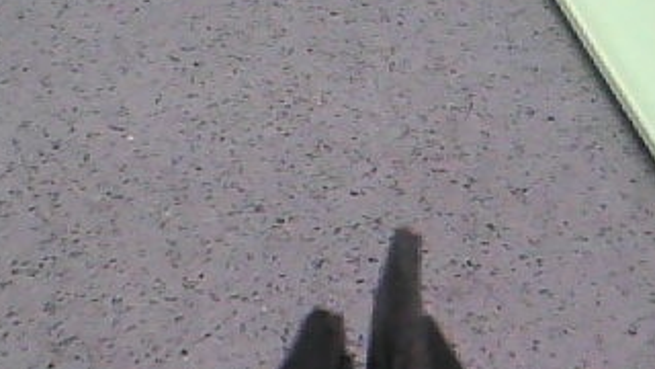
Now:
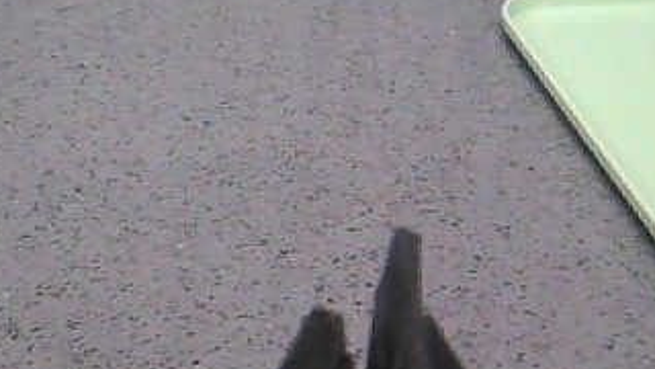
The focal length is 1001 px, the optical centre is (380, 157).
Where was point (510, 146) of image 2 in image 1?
[528, 90]
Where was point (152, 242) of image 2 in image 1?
[137, 210]
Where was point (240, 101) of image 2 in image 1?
[234, 36]
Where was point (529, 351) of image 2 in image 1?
[545, 338]
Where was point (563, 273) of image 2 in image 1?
[583, 244]
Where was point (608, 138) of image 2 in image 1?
[635, 80]
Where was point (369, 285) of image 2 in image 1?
[372, 261]
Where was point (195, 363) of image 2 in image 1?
[183, 354]
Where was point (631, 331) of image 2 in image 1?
out of view
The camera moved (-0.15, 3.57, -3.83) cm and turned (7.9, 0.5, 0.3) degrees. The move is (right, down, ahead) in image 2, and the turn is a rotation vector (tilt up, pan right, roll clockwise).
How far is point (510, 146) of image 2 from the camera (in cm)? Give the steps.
Same point in image 1: (528, 90)
Lens distortion: small
Corrected for the turn = (528, 90) rotated by (-7.9, -0.5, -0.3) degrees = (519, 227)
Parallax in y = 227 − 146 = 81 px
Pixels from centre = 227 − 157 = 70 px
Depth = (focal length × move down − pixels from centre × move ahead) / parallax = (1001 × 3.57 − 70 × (-3.83)) / 81 = (3573.57 − (-268.1)) / 81 = 3841.67 / 81 = 47.4 cm
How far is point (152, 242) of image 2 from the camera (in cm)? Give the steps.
Same point in image 1: (137, 210)
Lens distortion: small
Corrected for the turn = (137, 210) rotated by (-7.9, -0.5, -0.3) degrees = (124, 352)
Parallax in y = 352 − 242 = 110 px
Pixels from centre = 352 − 157 = 195 px
Depth = (focal length × move down − pixels from centre × move ahead) / parallax = (1001 × 3.57 − 195 × (-3.83)) / 110 = (3573.57 − (-746.85)) / 110 = 4320.42 / 110 = 39.3 cm
